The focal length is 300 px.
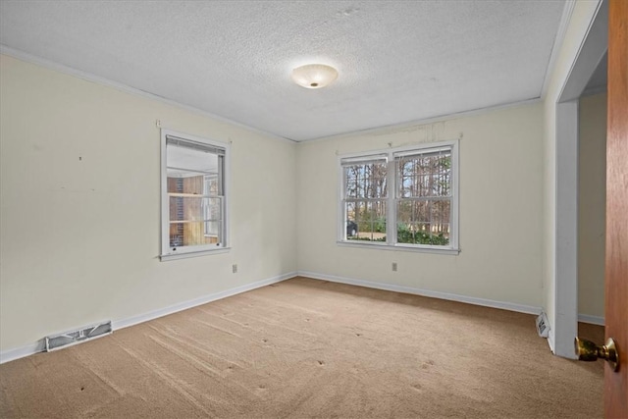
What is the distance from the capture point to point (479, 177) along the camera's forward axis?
396 centimetres

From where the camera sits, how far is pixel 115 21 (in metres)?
2.11

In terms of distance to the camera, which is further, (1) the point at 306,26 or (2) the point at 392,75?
(2) the point at 392,75

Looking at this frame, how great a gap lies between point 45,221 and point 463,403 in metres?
3.64

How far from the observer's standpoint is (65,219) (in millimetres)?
2781

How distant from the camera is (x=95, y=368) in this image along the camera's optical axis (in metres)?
2.37

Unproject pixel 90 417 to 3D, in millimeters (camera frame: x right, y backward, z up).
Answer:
(-1367, -1828, -1274)

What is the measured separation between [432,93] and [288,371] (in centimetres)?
320

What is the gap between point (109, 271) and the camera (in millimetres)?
3092

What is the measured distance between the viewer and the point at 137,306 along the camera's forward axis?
331 centimetres

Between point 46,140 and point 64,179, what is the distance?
1.17 feet

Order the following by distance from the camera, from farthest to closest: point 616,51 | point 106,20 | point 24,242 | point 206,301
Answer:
point 206,301, point 24,242, point 106,20, point 616,51

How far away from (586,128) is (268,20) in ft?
11.8

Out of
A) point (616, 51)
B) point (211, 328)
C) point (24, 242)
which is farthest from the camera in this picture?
point (211, 328)

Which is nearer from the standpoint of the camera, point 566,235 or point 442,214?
point 566,235

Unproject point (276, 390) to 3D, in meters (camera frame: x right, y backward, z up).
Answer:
(-0.27, -2.09, -1.27)

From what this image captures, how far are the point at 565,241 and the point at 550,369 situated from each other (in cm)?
101

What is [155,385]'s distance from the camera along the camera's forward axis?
2152mm

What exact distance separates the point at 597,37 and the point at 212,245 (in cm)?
421

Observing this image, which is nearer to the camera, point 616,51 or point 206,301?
point 616,51

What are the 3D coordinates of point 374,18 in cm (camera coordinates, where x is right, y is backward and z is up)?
(42, -208, 133)

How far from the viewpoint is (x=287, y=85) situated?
3197 millimetres

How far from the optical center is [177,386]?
7.02 feet
